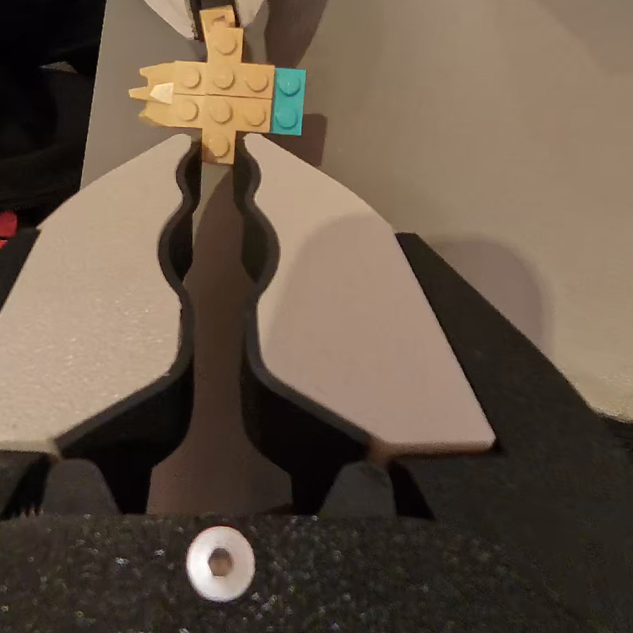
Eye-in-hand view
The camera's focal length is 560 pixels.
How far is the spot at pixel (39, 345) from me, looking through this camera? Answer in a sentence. The depth is 7.2 centimeters.
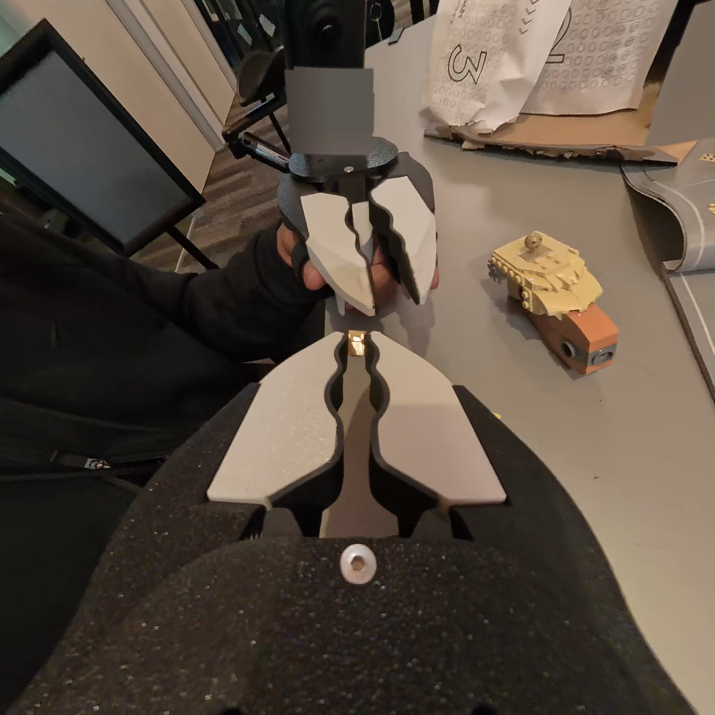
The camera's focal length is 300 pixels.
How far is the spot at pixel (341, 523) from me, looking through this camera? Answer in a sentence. The depth is 21.2 centimeters.
